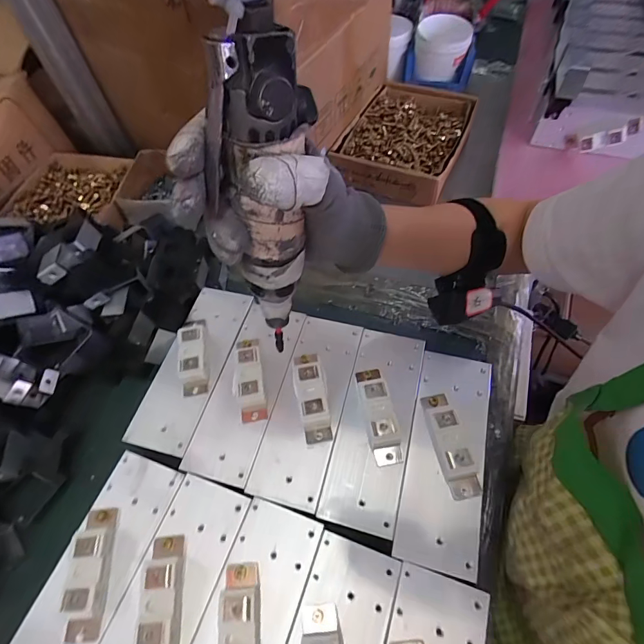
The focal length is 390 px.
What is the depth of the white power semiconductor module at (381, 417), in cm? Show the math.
Opposite edges: (367, 369), (392, 465)
Real span ≈ 9.1 cm
Apparent span = √((392 - 367)² + (465 - 369)²) = 99 px
Distance = focal length × real span / apparent span = 390 × 9.1 / 99 = 35.8 cm
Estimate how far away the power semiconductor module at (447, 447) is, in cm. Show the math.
Opposite edges: (433, 395), (469, 499)
Real span ≈ 9.6 cm
Apparent span = √((469 - 433)² + (499 - 395)²) = 110 px
Distance = focal length × real span / apparent span = 390 × 9.6 / 110 = 34.0 cm
